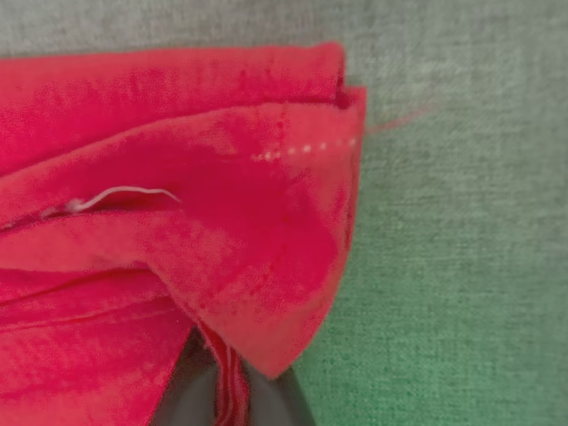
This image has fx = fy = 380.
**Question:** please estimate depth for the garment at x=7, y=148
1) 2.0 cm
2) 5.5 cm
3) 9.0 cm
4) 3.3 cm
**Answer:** 3

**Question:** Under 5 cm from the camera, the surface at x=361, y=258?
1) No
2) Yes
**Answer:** 1

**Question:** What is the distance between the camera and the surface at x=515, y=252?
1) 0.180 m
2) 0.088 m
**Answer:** 2

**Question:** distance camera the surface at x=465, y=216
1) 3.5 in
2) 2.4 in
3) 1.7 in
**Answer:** 1

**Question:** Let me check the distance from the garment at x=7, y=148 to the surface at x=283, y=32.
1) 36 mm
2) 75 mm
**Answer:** 2

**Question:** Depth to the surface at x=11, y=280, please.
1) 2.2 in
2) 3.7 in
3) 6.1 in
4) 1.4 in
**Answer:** 2

